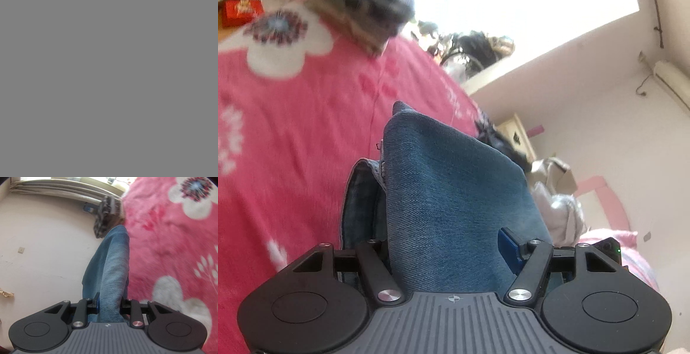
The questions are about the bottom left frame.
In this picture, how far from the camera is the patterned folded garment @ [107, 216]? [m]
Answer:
That's 0.498 meters.
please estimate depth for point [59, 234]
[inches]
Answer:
Maybe 49.1 inches.
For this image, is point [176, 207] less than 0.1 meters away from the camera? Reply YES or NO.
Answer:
NO
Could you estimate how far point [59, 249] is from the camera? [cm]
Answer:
It's about 120.3 centimeters away.
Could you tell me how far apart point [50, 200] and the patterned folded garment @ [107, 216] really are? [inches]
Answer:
Roughly 61.9 inches in a straight line.
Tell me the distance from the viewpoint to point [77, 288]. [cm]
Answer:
It's about 120.2 centimeters away.
